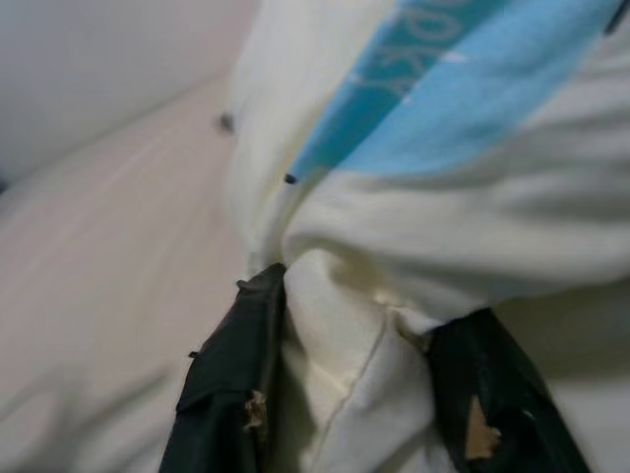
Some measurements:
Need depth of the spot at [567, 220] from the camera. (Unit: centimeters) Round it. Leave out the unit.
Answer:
6
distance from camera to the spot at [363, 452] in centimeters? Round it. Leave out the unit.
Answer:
7
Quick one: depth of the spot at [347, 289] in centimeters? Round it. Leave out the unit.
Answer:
8
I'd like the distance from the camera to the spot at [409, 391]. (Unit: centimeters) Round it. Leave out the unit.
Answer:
7
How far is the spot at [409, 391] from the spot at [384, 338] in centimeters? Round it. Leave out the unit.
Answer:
1
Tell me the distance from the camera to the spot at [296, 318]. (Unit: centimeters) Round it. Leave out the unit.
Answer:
8
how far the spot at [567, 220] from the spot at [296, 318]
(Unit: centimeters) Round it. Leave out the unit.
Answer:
5
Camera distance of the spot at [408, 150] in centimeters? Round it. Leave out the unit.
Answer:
7
